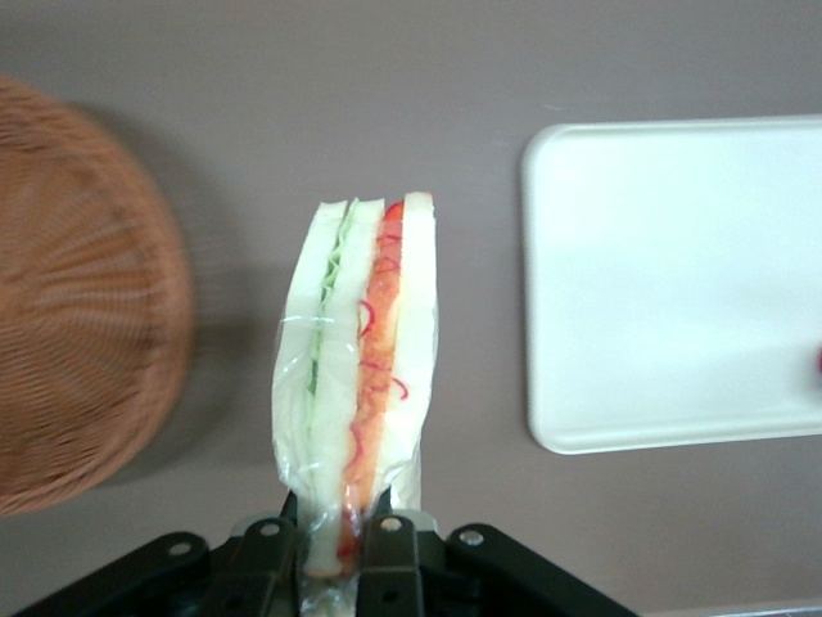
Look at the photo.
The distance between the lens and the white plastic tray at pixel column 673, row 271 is 410 millimeters.
